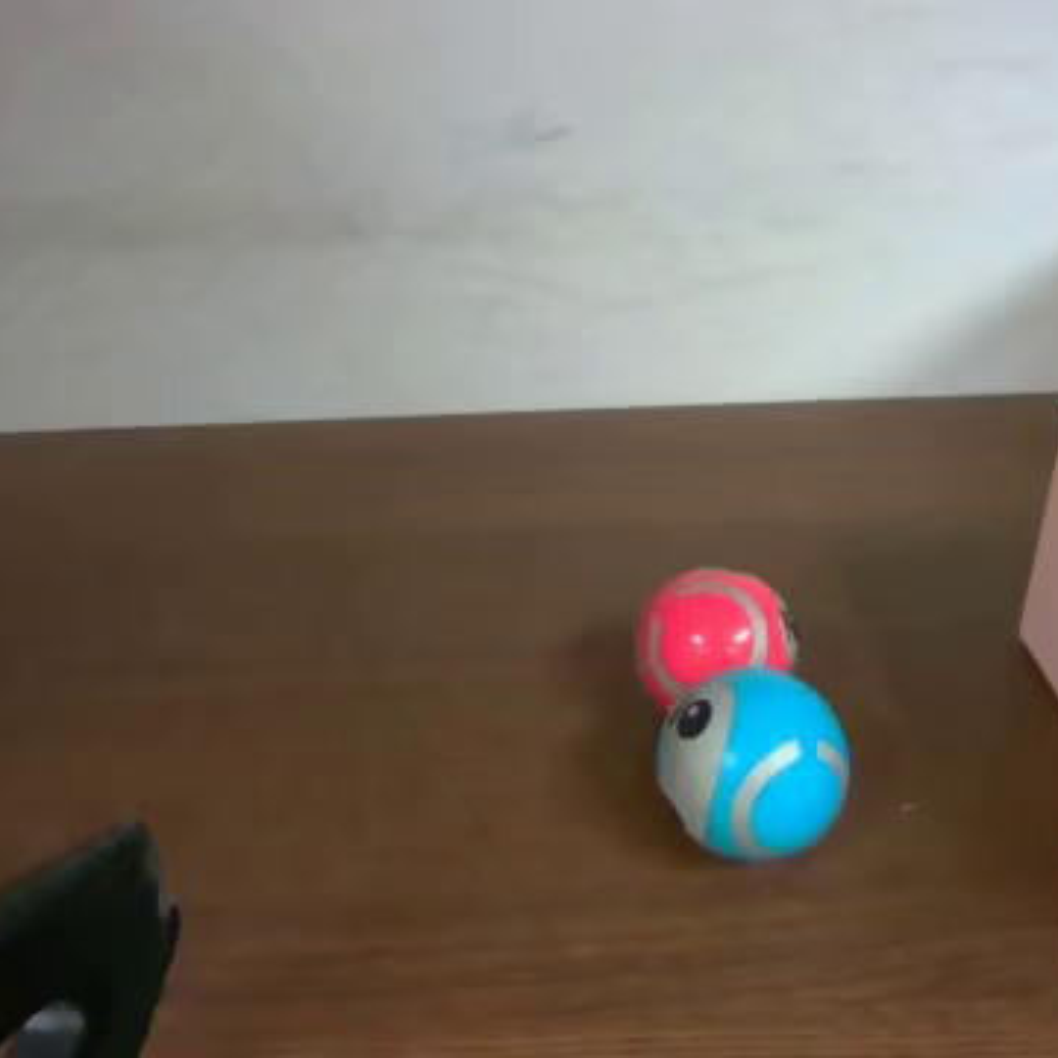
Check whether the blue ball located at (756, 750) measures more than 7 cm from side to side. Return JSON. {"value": false}
